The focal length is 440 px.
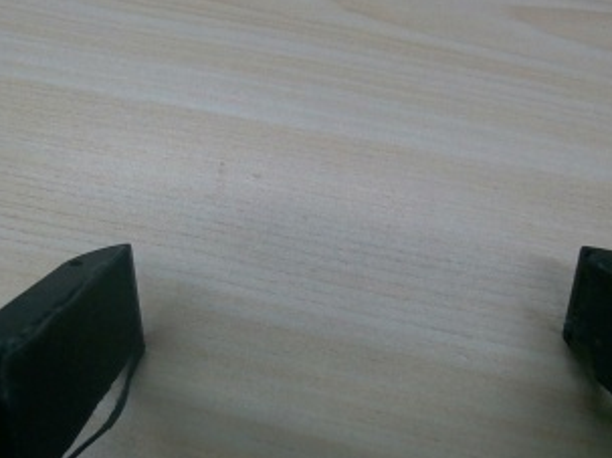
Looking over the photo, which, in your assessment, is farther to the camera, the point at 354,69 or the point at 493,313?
the point at 354,69

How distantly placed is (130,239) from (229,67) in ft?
0.20

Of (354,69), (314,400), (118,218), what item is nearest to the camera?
(314,400)

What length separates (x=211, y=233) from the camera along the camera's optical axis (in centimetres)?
10.9

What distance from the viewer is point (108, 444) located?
87 millimetres

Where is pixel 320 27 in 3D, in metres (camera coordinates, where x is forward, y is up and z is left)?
(0.143, 0.066, -0.005)

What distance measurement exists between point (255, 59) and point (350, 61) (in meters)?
0.03

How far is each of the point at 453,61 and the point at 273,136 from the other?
62mm

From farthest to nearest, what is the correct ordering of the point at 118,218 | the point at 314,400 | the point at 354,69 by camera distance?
the point at 354,69 > the point at 118,218 > the point at 314,400

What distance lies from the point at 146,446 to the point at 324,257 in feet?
0.18

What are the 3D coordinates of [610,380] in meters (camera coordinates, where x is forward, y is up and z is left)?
(0.075, -0.027, -0.053)

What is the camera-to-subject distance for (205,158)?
11.9 cm

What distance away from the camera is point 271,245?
0.11m

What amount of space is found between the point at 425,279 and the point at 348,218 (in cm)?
2.4

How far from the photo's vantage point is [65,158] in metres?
0.12

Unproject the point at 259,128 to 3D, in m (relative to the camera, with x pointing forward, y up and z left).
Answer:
(0.124, 0.028, 0.013)

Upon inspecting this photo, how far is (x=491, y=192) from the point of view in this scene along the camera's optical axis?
11.3 centimetres

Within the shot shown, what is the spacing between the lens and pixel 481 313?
99 millimetres

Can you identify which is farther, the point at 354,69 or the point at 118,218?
the point at 354,69

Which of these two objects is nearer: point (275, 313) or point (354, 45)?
point (275, 313)

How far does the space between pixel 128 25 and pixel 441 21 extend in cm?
10.3

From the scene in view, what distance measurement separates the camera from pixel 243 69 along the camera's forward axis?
135mm

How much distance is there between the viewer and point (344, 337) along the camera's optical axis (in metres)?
0.10
